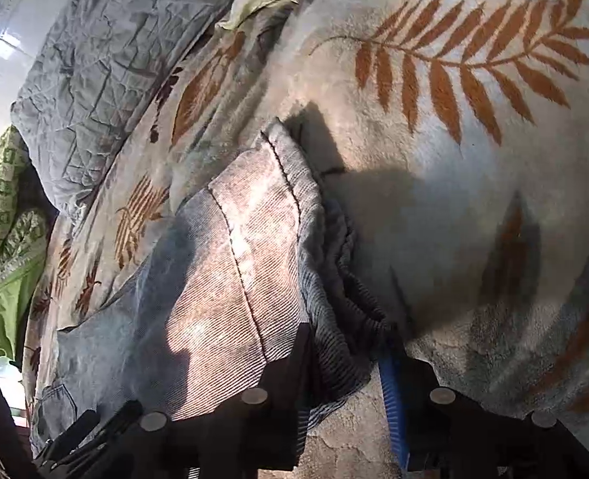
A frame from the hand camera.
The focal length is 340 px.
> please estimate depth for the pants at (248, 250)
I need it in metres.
Roughly 0.181 m.
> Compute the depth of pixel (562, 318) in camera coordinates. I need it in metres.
Roughly 0.091 m.
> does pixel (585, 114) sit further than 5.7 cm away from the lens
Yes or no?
Yes.
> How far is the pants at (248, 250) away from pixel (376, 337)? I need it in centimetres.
Roughly 8.9 cm.
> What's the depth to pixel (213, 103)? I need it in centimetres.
Roughly 32.5 cm.
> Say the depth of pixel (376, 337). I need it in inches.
Roughly 4.6 in.
